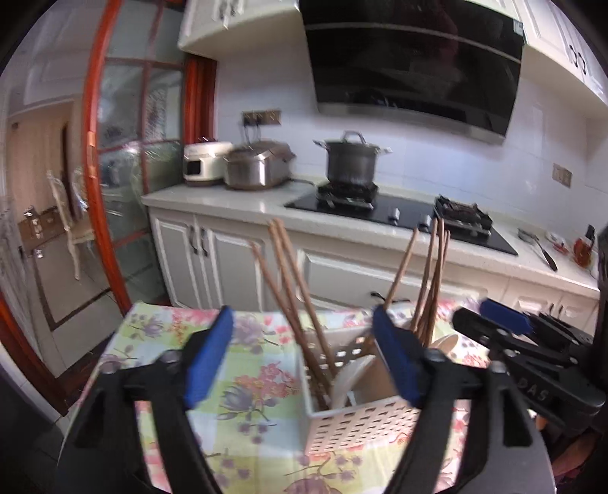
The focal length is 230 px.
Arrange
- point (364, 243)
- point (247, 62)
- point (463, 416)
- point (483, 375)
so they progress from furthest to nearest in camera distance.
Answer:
point (247, 62)
point (364, 243)
point (463, 416)
point (483, 375)

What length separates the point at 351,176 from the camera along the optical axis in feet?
2.61

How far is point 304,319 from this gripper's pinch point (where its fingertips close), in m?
0.31

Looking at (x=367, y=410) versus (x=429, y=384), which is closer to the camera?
(x=429, y=384)

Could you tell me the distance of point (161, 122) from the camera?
1.07 m

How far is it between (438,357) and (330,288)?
0.69m

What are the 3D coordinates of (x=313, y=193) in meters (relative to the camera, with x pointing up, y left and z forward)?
(0.228, -0.044, 0.936)

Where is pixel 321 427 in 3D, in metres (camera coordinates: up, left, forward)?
(-0.144, -0.015, 0.150)

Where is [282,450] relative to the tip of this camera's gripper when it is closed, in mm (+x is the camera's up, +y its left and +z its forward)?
(-204, 24, 72)

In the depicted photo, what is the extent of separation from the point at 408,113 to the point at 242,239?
882mm

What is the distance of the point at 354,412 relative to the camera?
0.14 metres

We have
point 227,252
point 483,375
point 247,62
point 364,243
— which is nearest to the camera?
point 483,375

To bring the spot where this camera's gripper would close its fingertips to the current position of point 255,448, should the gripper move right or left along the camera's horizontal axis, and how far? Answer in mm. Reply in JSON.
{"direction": "left", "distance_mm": 56}

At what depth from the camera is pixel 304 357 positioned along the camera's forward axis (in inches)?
7.44

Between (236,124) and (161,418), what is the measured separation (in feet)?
4.94

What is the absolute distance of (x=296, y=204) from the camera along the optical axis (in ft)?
2.57

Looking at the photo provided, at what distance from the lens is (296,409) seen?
259 mm

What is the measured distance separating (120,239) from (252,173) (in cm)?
85.0

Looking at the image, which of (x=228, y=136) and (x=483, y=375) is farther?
(x=228, y=136)

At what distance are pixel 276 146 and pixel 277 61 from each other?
605 mm

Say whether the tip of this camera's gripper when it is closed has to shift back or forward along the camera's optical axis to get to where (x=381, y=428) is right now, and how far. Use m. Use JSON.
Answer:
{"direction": "forward", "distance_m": 0.053}

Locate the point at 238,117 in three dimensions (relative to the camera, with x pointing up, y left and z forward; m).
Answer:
(0.809, 0.391, 1.231)

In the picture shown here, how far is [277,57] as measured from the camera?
0.99m

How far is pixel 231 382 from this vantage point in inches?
11.41

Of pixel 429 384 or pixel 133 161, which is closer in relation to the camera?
pixel 429 384

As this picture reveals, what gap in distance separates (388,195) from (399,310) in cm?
71.3

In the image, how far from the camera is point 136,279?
117.7 centimetres
